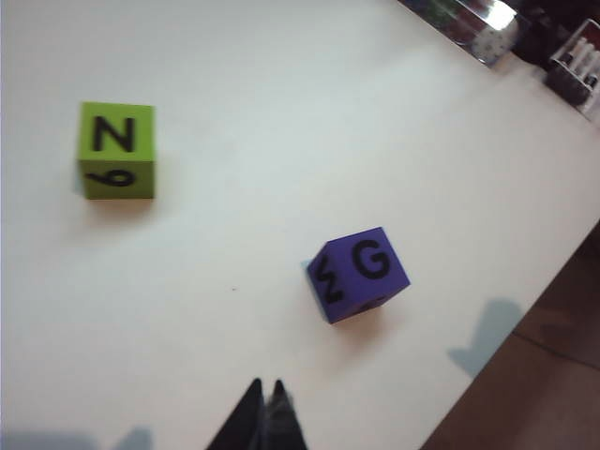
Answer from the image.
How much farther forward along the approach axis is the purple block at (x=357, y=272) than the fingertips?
Around 18.6 centimeters to go.
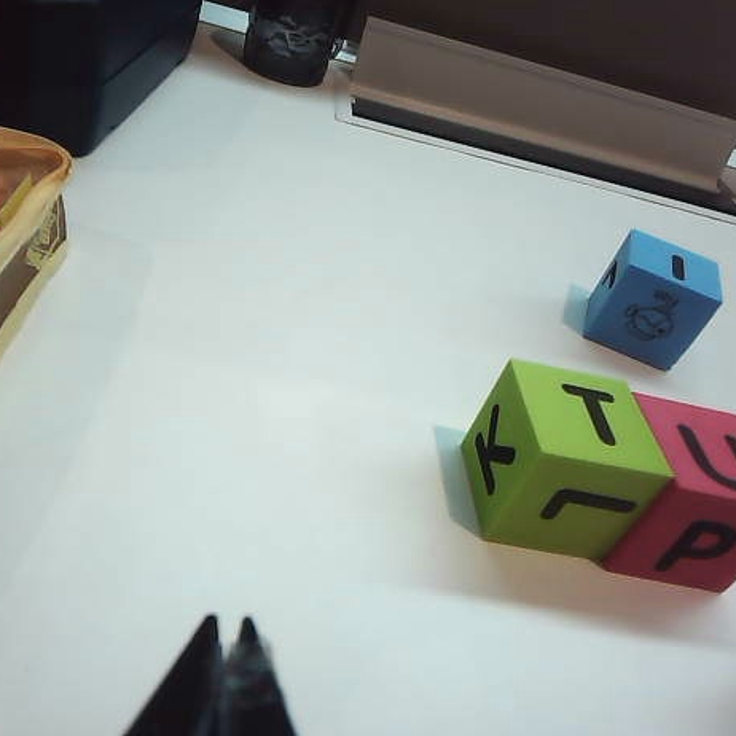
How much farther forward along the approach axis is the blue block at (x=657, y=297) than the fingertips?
Around 28.6 centimeters to go.
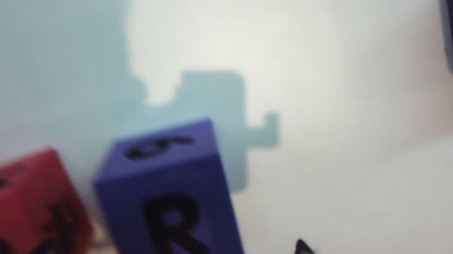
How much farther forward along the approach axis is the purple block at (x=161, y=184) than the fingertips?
Around 4.7 centimeters to go.
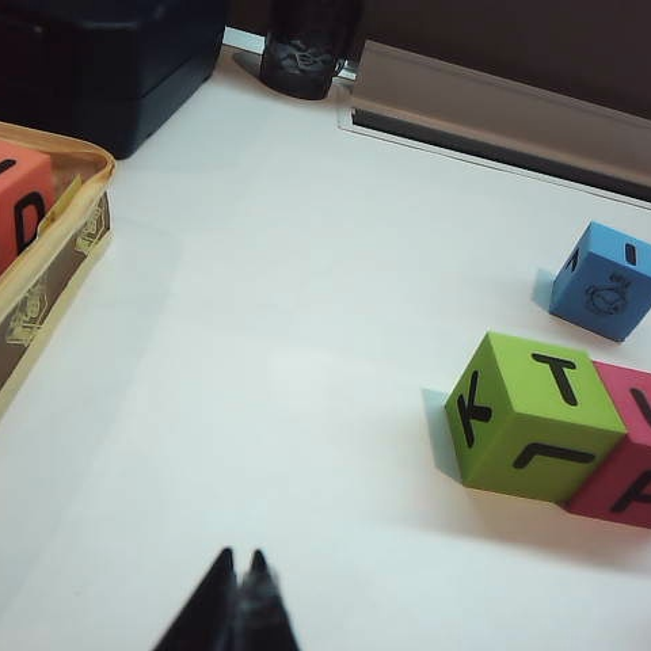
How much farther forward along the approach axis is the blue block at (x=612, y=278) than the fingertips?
Around 28.5 centimeters to go.
